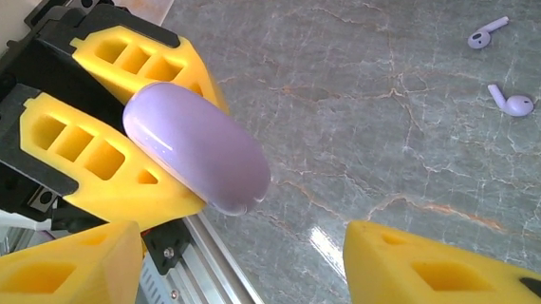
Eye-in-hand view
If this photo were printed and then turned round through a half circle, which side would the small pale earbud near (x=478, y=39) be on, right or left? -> Left
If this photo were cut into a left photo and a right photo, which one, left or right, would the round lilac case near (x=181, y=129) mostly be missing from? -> Right
